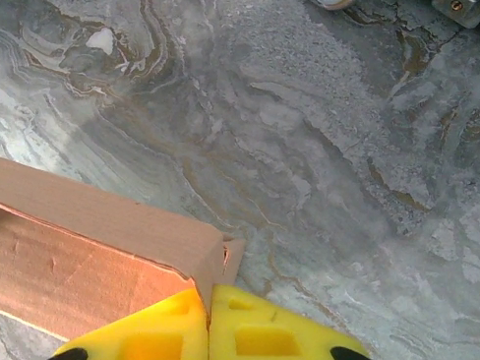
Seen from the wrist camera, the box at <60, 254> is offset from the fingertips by 4 cm to the left.
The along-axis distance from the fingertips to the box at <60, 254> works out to 2 cm.
